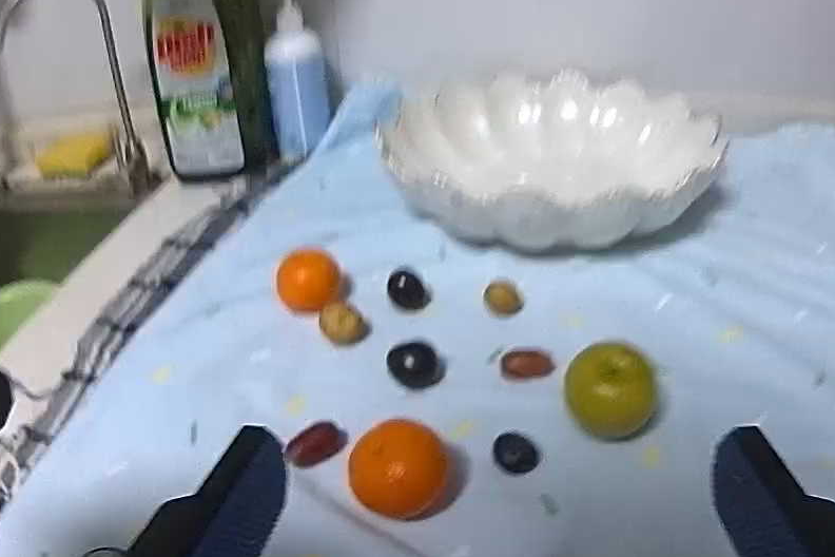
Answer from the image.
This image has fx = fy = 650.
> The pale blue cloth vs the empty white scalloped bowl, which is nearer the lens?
pale blue cloth
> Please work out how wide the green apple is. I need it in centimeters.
4.7
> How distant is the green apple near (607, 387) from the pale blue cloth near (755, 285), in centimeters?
18.6
